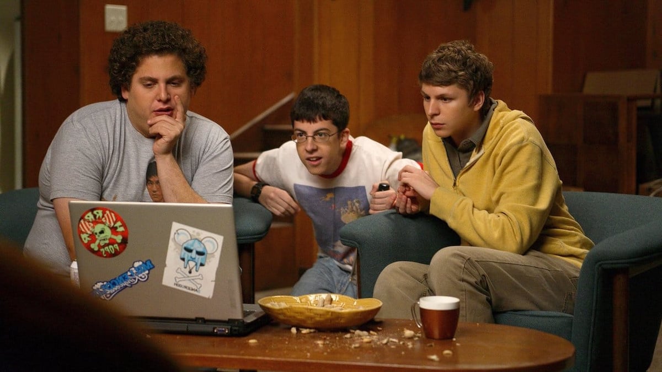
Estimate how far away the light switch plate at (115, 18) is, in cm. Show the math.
Endpoints: (115, 4), (115, 32)
Real size ≈ 8.9 cm
Size in pixels = 32 - 4 = 28 px
Focal length ≈ 2210 px
Distance = focal length · real size / size in pixels = 2210 · 8.9 / 28 = 702.5 cm
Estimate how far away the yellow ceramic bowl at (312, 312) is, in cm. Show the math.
Endpoints: (258, 304), (382, 304)
Real size ≈ 25.1 cm
Size in pixels = 382 - 258 = 124 px
Distance = focal length · real size / size in pixels = 2210 · 25.1 / 124 = 447.3 cm
